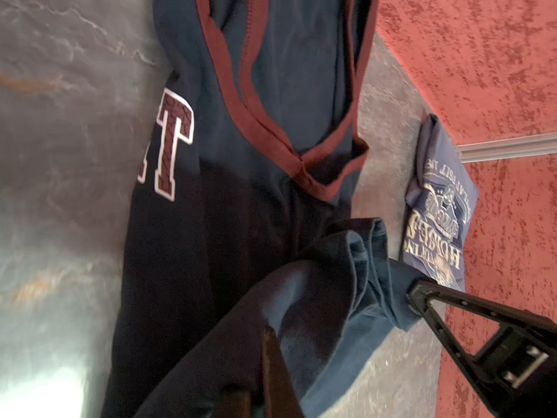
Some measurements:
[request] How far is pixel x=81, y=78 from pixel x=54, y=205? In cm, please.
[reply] around 7.0 centimeters
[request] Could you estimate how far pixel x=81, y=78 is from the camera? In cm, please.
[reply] around 12.5 centimeters
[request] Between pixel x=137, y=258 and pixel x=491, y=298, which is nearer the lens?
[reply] pixel x=137, y=258
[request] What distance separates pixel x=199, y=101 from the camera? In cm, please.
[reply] around 16.6 centimeters
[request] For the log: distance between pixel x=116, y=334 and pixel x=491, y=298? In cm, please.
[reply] around 75.7 centimeters
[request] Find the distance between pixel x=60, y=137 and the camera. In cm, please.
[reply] around 12.0 centimeters
